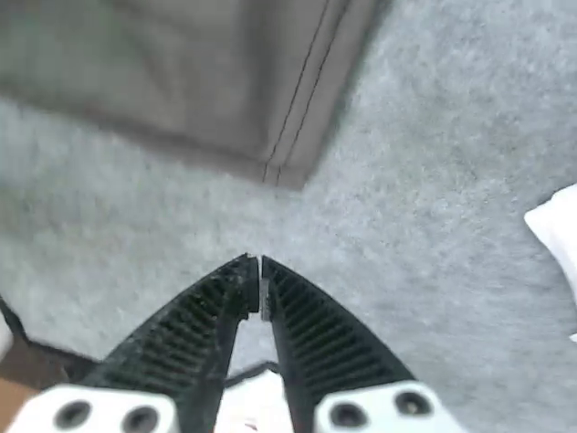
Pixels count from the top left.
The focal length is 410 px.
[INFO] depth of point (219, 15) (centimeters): 15.2
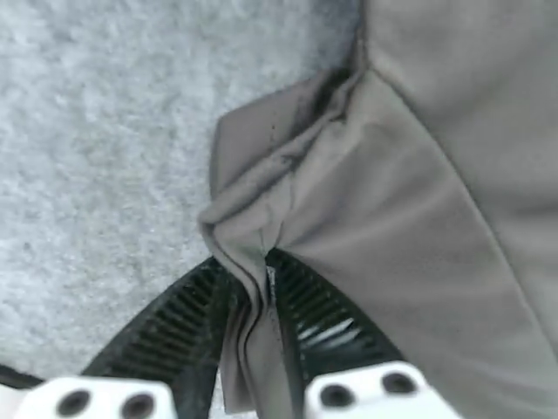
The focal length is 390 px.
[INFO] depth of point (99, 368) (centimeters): 8.0
